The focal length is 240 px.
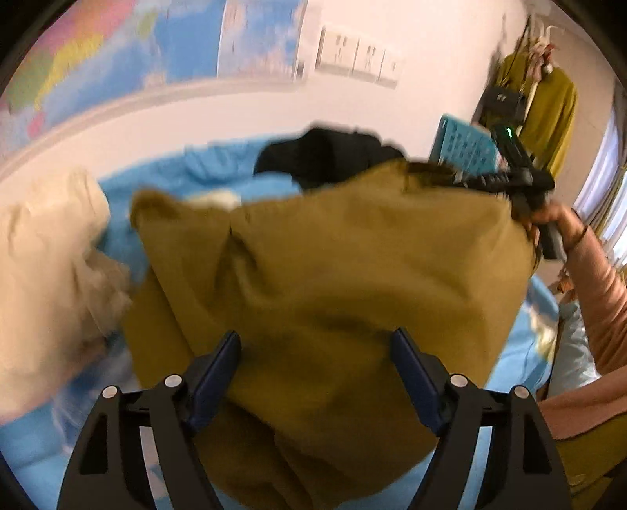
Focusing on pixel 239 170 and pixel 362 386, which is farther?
pixel 239 170

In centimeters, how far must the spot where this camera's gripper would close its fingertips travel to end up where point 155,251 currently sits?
11.2

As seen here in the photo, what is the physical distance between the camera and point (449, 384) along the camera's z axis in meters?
0.063

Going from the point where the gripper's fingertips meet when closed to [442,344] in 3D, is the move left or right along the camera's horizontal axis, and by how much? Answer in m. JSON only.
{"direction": "right", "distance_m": 0.065}

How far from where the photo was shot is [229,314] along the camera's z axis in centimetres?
12.0

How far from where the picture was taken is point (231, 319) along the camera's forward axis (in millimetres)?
117

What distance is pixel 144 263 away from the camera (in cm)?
16.4

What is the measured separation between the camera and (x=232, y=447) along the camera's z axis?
0.256 feet

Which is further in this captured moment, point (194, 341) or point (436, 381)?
point (194, 341)

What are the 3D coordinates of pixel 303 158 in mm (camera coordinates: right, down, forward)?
(-12, -155, 309)

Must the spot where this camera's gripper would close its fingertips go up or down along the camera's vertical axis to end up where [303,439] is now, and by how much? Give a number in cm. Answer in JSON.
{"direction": "down", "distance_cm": 3.4}

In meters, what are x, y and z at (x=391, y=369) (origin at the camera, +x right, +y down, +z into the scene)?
(0.036, 0.045, 0.099)

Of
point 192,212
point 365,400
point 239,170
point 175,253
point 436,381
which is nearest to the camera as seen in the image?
point 436,381

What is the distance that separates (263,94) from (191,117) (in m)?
0.106

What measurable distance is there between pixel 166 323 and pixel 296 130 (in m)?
0.354

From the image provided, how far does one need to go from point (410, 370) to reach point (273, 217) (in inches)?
5.62

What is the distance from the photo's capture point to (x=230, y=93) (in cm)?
24.0

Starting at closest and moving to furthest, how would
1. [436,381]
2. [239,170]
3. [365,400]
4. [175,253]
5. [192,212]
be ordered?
[436,381], [365,400], [175,253], [192,212], [239,170]

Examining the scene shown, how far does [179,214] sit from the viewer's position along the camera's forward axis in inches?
6.65

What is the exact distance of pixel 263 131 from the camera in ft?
1.028

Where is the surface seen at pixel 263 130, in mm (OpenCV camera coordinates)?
(-72, -209, 312)

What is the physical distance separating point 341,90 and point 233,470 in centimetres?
48.0

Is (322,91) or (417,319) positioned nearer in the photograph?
(417,319)

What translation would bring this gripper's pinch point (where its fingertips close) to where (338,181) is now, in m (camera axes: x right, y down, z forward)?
(0.033, -0.146, 0.154)

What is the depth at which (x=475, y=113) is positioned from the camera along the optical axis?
24.81 inches
